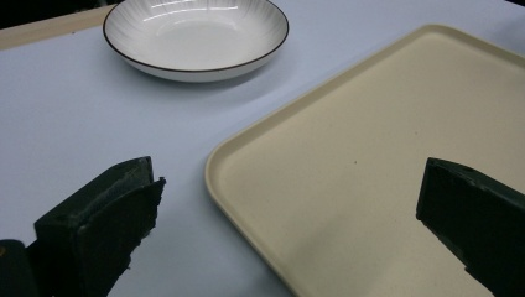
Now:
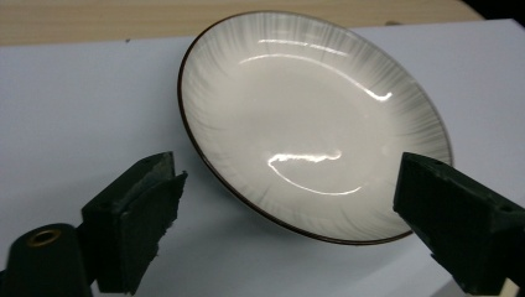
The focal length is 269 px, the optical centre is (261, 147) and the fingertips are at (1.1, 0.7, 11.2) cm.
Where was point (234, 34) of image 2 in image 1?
[137, 4]
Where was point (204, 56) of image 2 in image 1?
[120, 19]
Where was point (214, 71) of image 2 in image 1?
[131, 29]
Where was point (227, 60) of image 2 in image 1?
[136, 21]
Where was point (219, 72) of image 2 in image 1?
[134, 29]
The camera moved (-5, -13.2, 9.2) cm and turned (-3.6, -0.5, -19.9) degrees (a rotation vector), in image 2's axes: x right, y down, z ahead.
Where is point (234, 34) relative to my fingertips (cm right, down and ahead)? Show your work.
In image 1: (137, 4)
Lens distortion: small
Without the rotation = (137, 4) rotated by (3.6, 0.5, 19.9) degrees = (196, -53)
Shift in y = -53 - 34 = -87 px
Pixels from centre = -53 - 147 = -200 px
Depth = (focal length * move down - pixels from centre * move ahead) / shift = (269 * (-13.2) - (-200) * 9.2) / (-87) = (-3550.8 - (-1840)) / (-87) = -1710.8 / (-87) = 19.7 cm
Right of the camera = (x - centre x) * depth / focal length = (234 - 261) * 19.7 / 269 = -2.0 cm
Down from the camera = (y - centre y) * depth / focal length = (34 - 147) * 19.7 / 269 = -8.3 cm
Offset = (right, down, depth) - fingertips = (-2.0, -8.3, 19.7) - (1.1, 0.7, 11.2) = (-3.1, -9.0, 8.5) cm
Between the fingers? no
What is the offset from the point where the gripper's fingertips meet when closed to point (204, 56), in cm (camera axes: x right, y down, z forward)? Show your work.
In image 1: (120, 19)
Lens distortion: small
Without the rotation = (120, 19) rotated by (3.6, 0.5, 19.9) degrees = (174, -44)
Shift in y = -44 - 56 = -100 px
Pixels from centre = -44 - 147 = -191 px
Depth = (focal length * move down - pixels from centre * move ahead) / shift = (269 * (-13.2) - (-191) * 9.2) / (-100) = (-3550.8 - (-1757.2)) / (-100) = -1793.6 / (-100) = 17.9 cm
Right of the camera = (x - centre x) * depth / focal length = (204 - 261) * 17.9 / 269 = -3.8 cm
Down from the camera = (y - centre y) * depth / focal length = (56 - 147) * 17.9 / 269 = -6.1 cm
Offset = (right, down, depth) - fingertips = (-3.8, -6.1, 17.9) - (1.1, 0.7, 11.2) = (-4.9, -6.8, 6.7) cm
Between the fingers? no
